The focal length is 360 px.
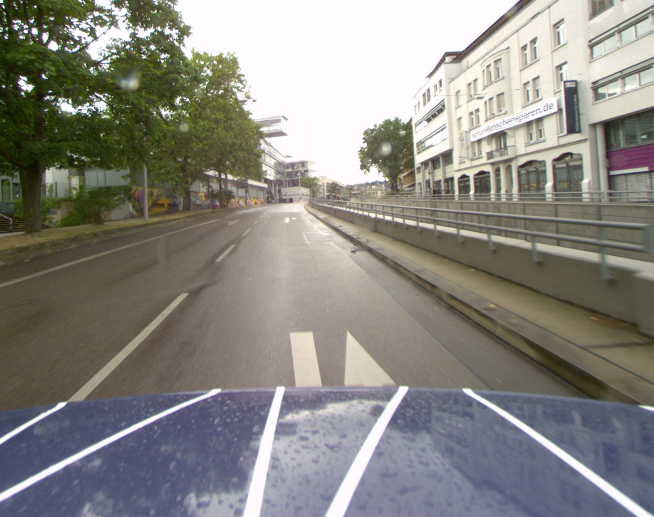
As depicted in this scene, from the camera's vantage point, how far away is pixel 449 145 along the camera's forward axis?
48.4 metres

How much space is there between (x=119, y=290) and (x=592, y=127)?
108 ft

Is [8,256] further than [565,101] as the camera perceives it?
No

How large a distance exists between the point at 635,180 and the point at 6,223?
42.5 meters

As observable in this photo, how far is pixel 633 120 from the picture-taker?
91.1 feet

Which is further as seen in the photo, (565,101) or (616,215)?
(565,101)

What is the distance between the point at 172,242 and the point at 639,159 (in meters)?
29.6

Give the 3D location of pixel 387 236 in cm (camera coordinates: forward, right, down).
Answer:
(1170, 180, -73)

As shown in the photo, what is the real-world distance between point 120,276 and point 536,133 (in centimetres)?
3627

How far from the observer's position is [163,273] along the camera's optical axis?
27.0 feet

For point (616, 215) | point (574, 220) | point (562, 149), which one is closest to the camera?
point (616, 215)

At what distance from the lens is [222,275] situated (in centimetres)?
793

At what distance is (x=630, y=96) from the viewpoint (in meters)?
24.8

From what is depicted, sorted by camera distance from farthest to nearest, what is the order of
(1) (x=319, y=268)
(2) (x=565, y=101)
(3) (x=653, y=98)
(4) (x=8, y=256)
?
(2) (x=565, y=101) > (3) (x=653, y=98) > (4) (x=8, y=256) > (1) (x=319, y=268)

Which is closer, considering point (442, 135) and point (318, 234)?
point (318, 234)

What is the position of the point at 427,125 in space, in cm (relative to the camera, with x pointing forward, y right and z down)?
(5645, 1513, -2074)

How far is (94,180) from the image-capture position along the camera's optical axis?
31.9m

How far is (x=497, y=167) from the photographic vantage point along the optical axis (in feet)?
130

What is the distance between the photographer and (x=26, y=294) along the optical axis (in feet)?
21.6

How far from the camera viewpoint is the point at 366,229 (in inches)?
578

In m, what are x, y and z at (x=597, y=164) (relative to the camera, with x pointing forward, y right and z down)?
(28.47, 19.30, -7.00)

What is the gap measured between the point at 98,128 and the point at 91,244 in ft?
25.8

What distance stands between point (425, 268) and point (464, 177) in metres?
44.5
